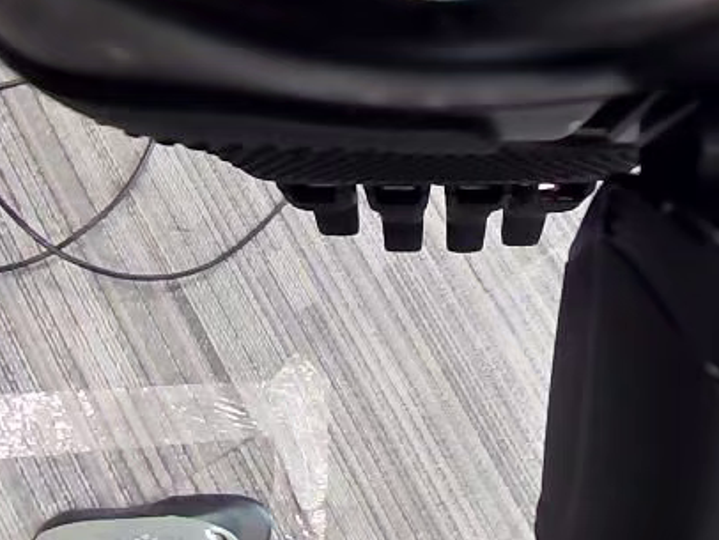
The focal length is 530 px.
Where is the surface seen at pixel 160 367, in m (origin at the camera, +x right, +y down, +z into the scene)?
(-0.219, 0.109, 0.627)

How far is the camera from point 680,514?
4.8 cm

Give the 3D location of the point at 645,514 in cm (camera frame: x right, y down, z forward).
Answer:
(3.0, 2.6, 5.2)

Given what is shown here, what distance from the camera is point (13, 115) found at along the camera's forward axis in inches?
26.37

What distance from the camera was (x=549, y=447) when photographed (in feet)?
0.238

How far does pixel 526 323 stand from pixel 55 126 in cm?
62.9

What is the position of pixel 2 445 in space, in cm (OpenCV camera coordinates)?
(-36.6, 18.3, 60.4)

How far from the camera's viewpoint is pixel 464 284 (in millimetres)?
698

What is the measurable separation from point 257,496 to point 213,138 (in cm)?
61.0

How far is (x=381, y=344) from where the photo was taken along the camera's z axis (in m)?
0.660

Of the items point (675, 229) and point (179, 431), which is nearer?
point (675, 229)

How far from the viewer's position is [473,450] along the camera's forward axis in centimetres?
65.6

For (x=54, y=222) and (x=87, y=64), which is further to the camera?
(x=54, y=222)

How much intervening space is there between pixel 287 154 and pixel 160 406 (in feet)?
2.005

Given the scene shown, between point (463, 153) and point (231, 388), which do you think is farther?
point (231, 388)

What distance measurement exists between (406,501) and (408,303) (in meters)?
0.239

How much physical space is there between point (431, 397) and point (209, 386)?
260mm

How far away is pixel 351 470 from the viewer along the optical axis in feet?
2.047

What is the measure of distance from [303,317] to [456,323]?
196mm

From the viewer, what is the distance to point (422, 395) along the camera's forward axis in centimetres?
65.6

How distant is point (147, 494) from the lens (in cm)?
60.2
